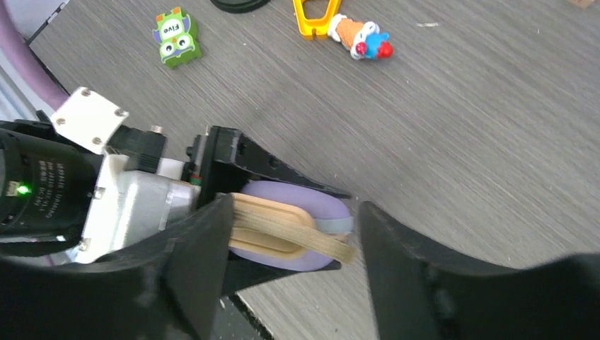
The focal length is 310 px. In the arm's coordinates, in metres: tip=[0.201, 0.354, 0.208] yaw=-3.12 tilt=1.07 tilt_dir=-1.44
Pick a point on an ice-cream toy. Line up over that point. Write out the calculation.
Ice-cream toy: at (361, 37)
Going straight down, the gripper lands at: (332, 217)
Gap right in the image ≈ 0.036 m
Gap up in the image ≈ 0.185 m
Image right, in the arm's axes = (cos(yaw), sin(yaw)) = (cos(-3.12), sin(-3.12)) = (-1.000, -0.022)
Image up, in the arm's axes = (-sin(yaw), cos(yaw)) = (0.022, -1.000)
Move = gap right * image right + gap up * image up = 0.036 * (-1.000, -0.022) + 0.185 * (0.022, -1.000) = (-0.032, -0.186) m
Goal = tip + move = (0.201, 0.354) + (-0.032, -0.186) = (0.169, 0.168) m
Length of the move = sqrt((-0.032)^2 + (-0.186)^2) = 0.189 m
Lined up before moving (within 0.02 m)? 0.189 >= 0.02, so no
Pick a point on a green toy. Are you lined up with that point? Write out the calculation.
Green toy: at (175, 35)
Going straight down, the gripper lands at: (332, 217)
Gap right in the image ≈ -0.194 m
Gap up in the image ≈ 0.227 m
Image right, in the arm's axes = (cos(yaw), sin(yaw)) = (cos(-3.12), sin(-3.12)) = (-1.000, -0.022)
Image up, in the arm's axes = (-sin(yaw), cos(yaw)) = (0.022, -1.000)
Move = gap right * image right + gap up * image up = -0.194 * (-1.000, -0.022) + 0.227 * (0.022, -1.000) = (0.199, -0.223) m
Goal = tip + move = (0.201, 0.354) + (0.199, -0.223) = (0.400, 0.131) m
Length of the move = sqrt(0.199^2 + (-0.223)^2) = 0.299 m
Lined up (within 0.02 m)? 0.299 >= 0.02, so no
